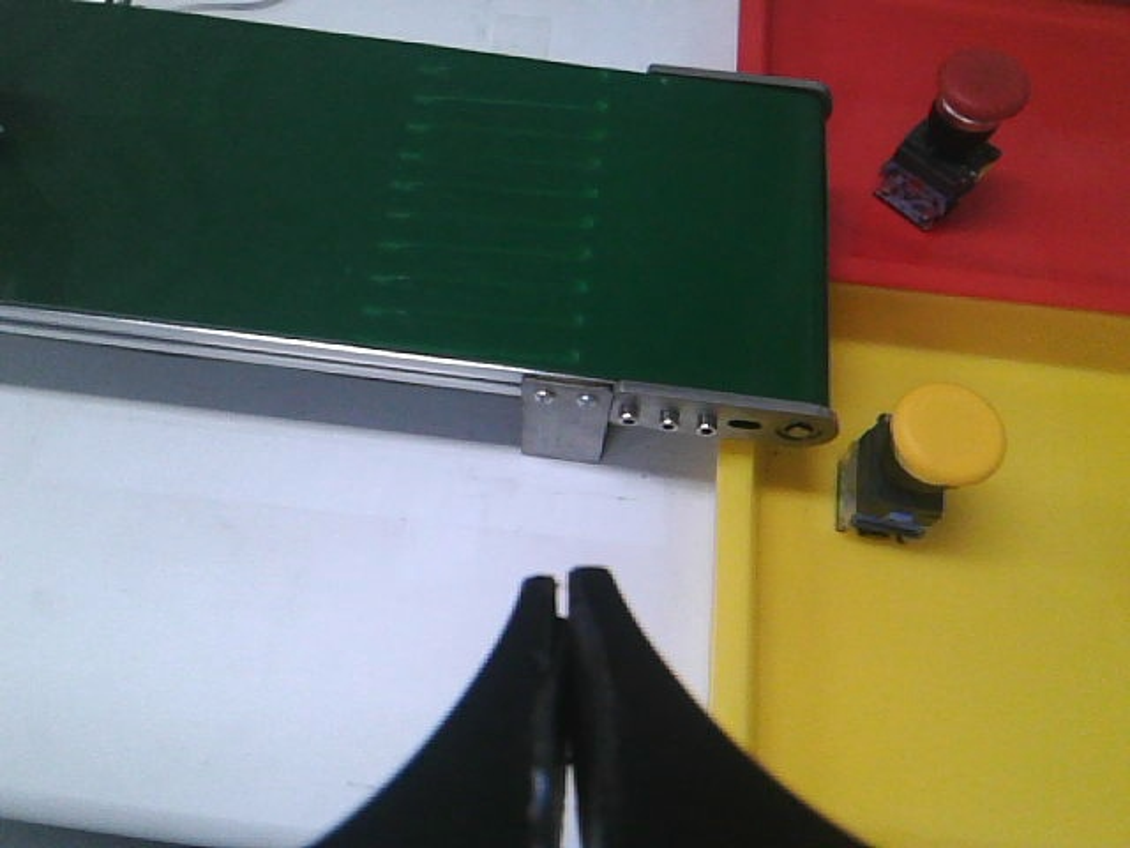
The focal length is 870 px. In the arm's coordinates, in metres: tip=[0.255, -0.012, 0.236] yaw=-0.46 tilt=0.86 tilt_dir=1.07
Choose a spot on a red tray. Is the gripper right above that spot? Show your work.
Red tray: at (1042, 234)
Where the gripper would land: (551, 791)
Offset right in the image ~ 0.243 m
Offset up in the image ~ 0.246 m
Image right, in the arm's axes = (cos(yaw), sin(yaw)) = (cos(-0.46), sin(-0.46)) = (0.896, -0.444)
Image up, in the arm's axes = (-sin(yaw), cos(yaw)) = (0.444, 0.896)
Move = offset right * image right + offset up * image up = 0.243 * (0.896, -0.444) + 0.246 * (0.444, 0.896) = (0.327, 0.113) m
New position = tip + move = (0.255, -0.012) + (0.327, 0.113) = (0.582, 0.101) m
Length of the move = sqrt(0.327**2 + 0.113**2) = 0.346 m
Lined up (within 0.02 m)? 0.346 >= 0.02, so no
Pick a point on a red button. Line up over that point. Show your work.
Red button: at (982, 83)
Where the gripper would land: (551, 791)
Offset right in the image ~ 0.181 m
Offset up in the image ~ 0.263 m
Image right, in the arm's axes = (cos(yaw), sin(yaw)) = (cos(-0.46), sin(-0.46)) = (0.896, -0.444)
Image up, in the arm's axes = (-sin(yaw), cos(yaw)) = (0.444, 0.896)
Move = offset right * image right + offset up * image up = 0.181 * (0.896, -0.444) + 0.263 * (0.444, 0.896) = (0.279, 0.155) m
New position = tip + move = (0.255, -0.012) + (0.279, 0.155) = (0.534, 0.143) m
Length of the move = sqrt(0.279**2 + 0.155**2) = 0.319 m
Lined up before the move (within 0.02 m)? 0.319 >= 0.02, so no
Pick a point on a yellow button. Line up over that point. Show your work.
Yellow button: at (947, 431)
Where the gripper would land: (551, 791)
Offset right in the image ~ 0.135 m
Offset up in the image ~ 0.105 m
Image right, in the arm's axes = (cos(yaw), sin(yaw)) = (cos(-0.46), sin(-0.46)) = (0.896, -0.444)
Image up, in the arm's axes = (-sin(yaw), cos(yaw)) = (0.444, 0.896)
Move = offset right * image right + offset up * image up = 0.135 * (0.896, -0.444) + 0.105 * (0.444, 0.896) = (0.168, 0.034) m
New position = tip + move = (0.255, -0.012) + (0.168, 0.034) = (0.423, 0.022) m
Length of the move = sqrt(0.168**2 + 0.034**2) = 0.171 m
Lined up before the move (within 0.02 m)? 0.171 >= 0.02, so no
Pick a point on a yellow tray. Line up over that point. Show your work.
Yellow tray: at (931, 684)
Where the gripper would land: (551, 791)
Offset right in the image ~ 0.145 m
Offset up in the image ~ 0.036 m
Image right, in the arm's axes = (cos(yaw), sin(yaw)) = (cos(-0.46), sin(-0.46)) = (0.896, -0.444)
Image up, in the arm's axes = (-sin(yaw), cos(yaw)) = (0.444, 0.896)
Move = offset right * image right + offset up * image up = 0.145 * (0.896, -0.444) + 0.036 * (0.444, 0.896) = (0.146, -0.032) m
New position = tip + move = (0.255, -0.012) + (0.146, -0.032) = (0.401, -0.044) m
Length of the move = sqrt(0.146**2 + (-0.032)**2) = 0.149 m
Lined up before the move (within 0.02 m)? 0.149 >= 0.02, so no
